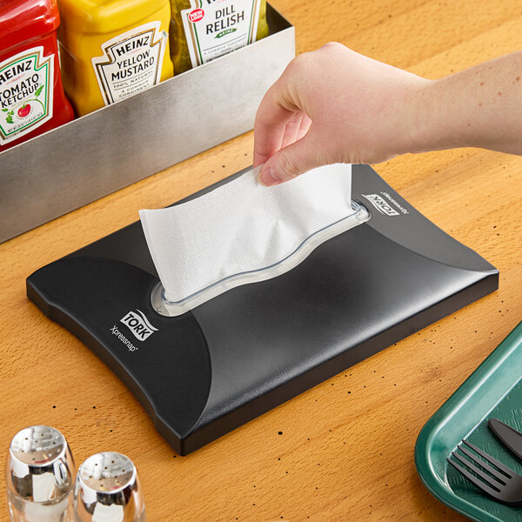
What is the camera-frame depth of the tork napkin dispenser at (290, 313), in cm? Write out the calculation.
Edge pixels: (28, 295), (496, 272)
Physical size across the line of sight: about 31.5 cm
Size in the image = sqrt((496 - 28)^2 + (295 - 272)^2) = 469 px
Focal length: about 1480 px
Distance = focal length * physical size / size in the image = 1480 * 31.5 / 469 = 99.4 cm
